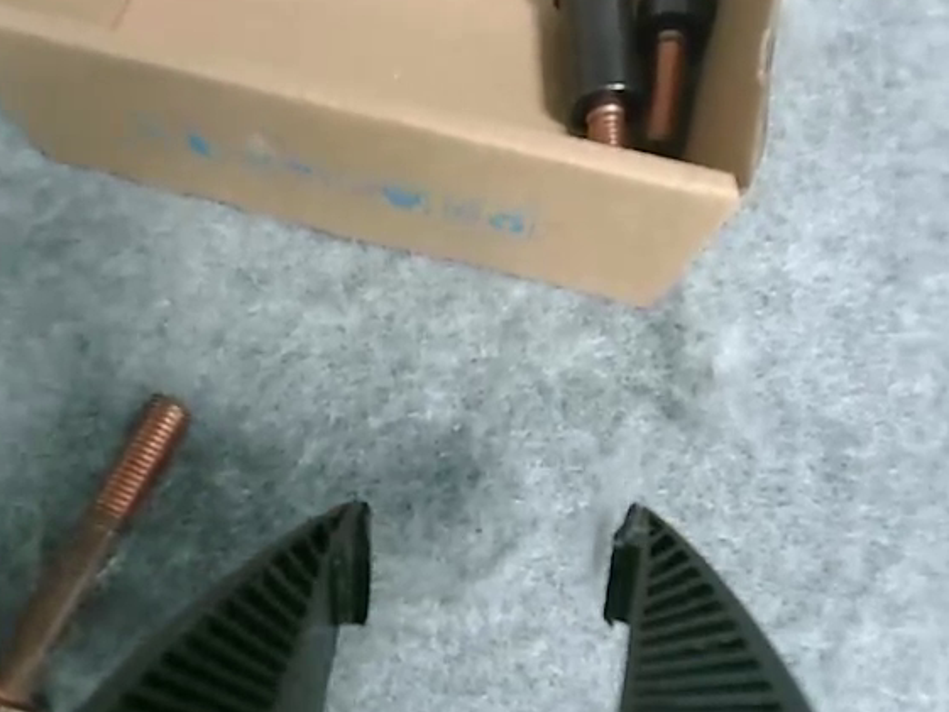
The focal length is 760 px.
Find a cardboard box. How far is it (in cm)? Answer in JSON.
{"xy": [373, 144], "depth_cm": 14.5}
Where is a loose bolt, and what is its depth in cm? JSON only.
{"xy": [76, 557], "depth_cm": 15.4}
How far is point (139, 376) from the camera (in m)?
0.172
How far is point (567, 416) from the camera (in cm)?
17.1
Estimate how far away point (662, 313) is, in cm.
18.0
